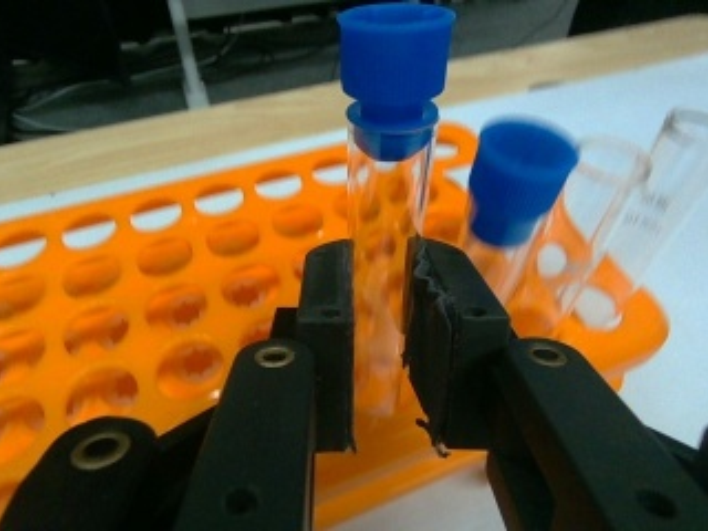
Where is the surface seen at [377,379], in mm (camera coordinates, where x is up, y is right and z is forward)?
(-22, 4, 95)

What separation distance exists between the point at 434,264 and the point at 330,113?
0.28 meters

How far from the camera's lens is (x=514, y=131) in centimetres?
8.3

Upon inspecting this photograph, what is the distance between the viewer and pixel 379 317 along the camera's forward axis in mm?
87

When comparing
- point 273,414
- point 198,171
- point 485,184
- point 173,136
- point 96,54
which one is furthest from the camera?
point 96,54

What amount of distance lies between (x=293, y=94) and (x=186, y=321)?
0.883 ft

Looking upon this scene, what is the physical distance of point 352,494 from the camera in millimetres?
128

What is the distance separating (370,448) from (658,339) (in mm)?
93

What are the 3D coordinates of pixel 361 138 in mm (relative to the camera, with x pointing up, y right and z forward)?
(18, 1, 67)

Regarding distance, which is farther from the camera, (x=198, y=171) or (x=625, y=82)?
(x=625, y=82)

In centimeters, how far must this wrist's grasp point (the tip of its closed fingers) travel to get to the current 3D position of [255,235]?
6.5

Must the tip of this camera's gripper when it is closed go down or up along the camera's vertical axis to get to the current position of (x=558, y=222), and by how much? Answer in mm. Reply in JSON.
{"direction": "up", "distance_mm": 18}

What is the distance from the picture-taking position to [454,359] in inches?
2.94

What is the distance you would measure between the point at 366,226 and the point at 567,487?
0.144 feet

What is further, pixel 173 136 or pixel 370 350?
pixel 173 136

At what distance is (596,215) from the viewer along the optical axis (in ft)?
0.36

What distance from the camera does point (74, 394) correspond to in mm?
121

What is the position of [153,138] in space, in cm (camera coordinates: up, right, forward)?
(8.6, -13.6, 32.1)

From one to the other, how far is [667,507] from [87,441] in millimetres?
65

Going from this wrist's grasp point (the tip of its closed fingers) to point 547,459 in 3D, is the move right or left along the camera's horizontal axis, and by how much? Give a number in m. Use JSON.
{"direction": "right", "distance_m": 0.017}

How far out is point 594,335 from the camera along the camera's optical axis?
136 mm

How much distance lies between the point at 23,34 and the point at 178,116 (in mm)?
1574

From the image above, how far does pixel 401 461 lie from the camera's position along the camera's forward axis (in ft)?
0.33

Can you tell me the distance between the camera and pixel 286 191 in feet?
0.60

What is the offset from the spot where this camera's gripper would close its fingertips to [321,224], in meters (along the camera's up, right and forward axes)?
(0.022, -0.017, 0.052)

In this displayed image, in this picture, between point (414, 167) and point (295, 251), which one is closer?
point (414, 167)

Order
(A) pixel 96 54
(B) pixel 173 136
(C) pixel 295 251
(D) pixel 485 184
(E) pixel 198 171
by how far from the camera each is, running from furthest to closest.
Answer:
(A) pixel 96 54 > (B) pixel 173 136 > (E) pixel 198 171 > (C) pixel 295 251 > (D) pixel 485 184
